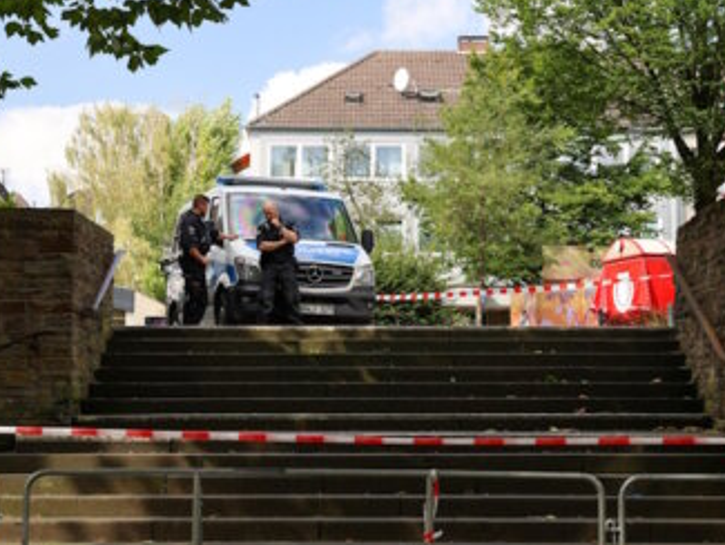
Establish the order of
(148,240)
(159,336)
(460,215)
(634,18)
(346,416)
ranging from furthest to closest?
1. (148,240)
2. (460,215)
3. (634,18)
4. (159,336)
5. (346,416)

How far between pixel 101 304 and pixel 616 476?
6.00 m

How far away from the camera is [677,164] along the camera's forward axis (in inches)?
1255

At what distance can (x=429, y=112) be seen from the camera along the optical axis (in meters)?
62.9

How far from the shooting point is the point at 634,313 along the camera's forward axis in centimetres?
2159

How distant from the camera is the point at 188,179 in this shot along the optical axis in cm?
5889

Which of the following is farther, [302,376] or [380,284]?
[380,284]

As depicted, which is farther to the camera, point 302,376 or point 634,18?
point 634,18

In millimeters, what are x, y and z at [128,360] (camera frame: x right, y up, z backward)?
(-2405, -902, -15106)

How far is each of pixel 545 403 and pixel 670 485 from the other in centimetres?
231

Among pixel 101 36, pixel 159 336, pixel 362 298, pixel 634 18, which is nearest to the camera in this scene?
pixel 101 36

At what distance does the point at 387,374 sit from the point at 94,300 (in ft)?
9.85

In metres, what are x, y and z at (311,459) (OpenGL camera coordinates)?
(-0.43, -1.56, -12.38)

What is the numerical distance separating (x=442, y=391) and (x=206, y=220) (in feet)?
17.7

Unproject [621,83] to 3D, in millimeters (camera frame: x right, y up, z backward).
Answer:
(5324, 3876, -29837)

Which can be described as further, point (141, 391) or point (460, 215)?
point (460, 215)

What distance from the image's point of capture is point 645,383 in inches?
557

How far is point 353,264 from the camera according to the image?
19.0m

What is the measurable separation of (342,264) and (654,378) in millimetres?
5656

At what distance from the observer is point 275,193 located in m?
19.8

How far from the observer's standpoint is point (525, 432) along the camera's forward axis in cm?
1304

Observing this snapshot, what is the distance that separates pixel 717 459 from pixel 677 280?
2863mm

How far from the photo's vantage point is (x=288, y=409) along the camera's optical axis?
13742 mm
